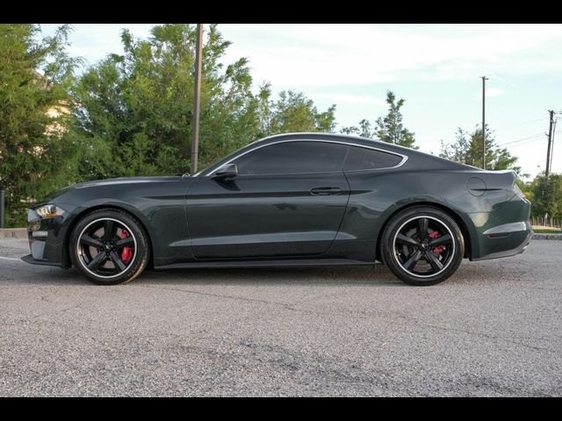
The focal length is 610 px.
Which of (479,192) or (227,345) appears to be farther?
(479,192)

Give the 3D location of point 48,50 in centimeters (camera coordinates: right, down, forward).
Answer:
(-564, -389, 1488)

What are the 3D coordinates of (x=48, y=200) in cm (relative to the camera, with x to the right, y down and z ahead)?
(-222, -10, 584)

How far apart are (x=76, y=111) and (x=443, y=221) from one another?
14353 millimetres

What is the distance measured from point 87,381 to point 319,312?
78.7 inches

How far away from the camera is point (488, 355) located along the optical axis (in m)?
3.38

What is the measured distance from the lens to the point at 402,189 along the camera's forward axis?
566cm

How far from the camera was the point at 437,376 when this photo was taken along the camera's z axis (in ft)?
9.85

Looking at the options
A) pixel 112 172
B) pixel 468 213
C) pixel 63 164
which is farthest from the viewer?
pixel 112 172

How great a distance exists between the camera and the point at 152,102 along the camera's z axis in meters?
19.3

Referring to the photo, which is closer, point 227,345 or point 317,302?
point 227,345

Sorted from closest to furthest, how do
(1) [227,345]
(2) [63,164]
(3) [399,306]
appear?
(1) [227,345] → (3) [399,306] → (2) [63,164]

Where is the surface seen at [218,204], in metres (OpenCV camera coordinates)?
(-0.58, -0.05, 5.65)

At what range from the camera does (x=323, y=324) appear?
13.6 feet

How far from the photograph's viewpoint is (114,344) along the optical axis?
142 inches

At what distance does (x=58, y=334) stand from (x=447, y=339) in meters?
2.42

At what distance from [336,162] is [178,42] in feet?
64.8

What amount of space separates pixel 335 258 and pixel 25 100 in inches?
424

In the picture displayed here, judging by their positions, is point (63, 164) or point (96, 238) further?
point (63, 164)

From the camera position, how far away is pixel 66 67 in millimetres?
15000

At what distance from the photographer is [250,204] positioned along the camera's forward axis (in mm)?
5629

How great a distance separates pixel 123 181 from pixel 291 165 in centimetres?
162

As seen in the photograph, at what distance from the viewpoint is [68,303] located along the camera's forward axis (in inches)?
193
